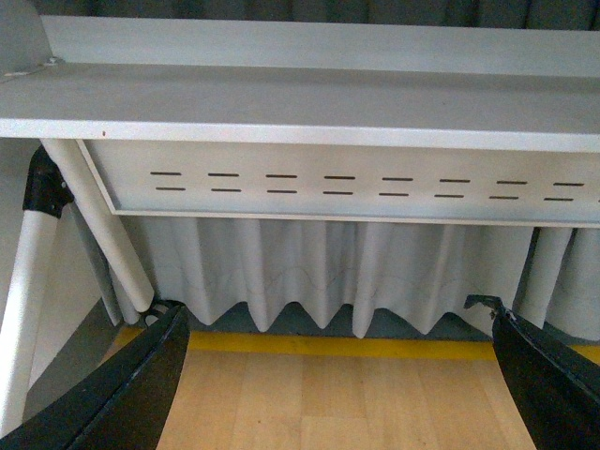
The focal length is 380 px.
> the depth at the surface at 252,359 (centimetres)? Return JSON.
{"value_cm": 79.7}
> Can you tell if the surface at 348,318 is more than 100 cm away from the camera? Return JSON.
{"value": false}
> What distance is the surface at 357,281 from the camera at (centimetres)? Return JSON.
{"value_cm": 76.9}
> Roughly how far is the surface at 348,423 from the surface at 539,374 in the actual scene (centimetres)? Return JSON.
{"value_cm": 67.6}
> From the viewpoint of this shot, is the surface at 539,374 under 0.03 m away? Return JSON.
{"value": false}
